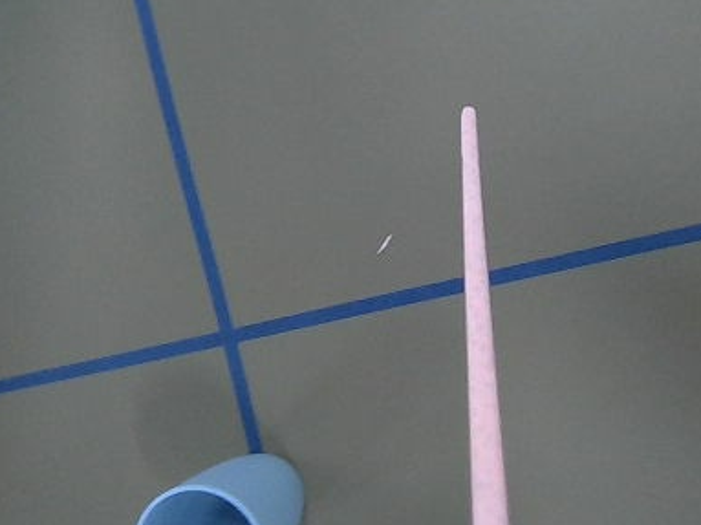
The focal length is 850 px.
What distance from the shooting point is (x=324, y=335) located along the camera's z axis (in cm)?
55.9

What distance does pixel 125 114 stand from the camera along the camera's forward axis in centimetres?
58.6

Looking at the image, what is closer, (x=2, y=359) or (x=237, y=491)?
(x=237, y=491)

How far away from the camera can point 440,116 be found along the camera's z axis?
1.735 feet

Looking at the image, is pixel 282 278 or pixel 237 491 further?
pixel 282 278

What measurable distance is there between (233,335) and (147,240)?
0.289 feet

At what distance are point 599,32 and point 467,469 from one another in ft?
0.94

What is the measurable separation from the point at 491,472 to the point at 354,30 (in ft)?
1.38

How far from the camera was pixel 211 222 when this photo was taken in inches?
22.64

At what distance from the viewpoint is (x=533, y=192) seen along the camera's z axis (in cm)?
51.7

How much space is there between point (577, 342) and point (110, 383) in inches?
12.57

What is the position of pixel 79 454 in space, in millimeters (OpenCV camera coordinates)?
(-188, 134, 614)

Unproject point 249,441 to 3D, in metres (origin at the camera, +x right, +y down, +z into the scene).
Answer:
(-0.067, 0.120, 0.579)

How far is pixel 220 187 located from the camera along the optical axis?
57.2cm

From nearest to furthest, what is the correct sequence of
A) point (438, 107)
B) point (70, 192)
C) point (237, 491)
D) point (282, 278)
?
1. point (237, 491)
2. point (438, 107)
3. point (282, 278)
4. point (70, 192)

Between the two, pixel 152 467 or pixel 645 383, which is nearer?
pixel 645 383

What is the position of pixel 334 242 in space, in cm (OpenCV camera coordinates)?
(-1.0, -1.3, 55.3)

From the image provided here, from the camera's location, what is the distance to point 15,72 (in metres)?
0.61

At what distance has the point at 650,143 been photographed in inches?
19.50

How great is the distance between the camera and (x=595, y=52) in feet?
1.64

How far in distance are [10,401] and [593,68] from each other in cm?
46.1

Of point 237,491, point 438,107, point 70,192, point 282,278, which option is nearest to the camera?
point 237,491

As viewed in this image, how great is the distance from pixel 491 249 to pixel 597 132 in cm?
9.7
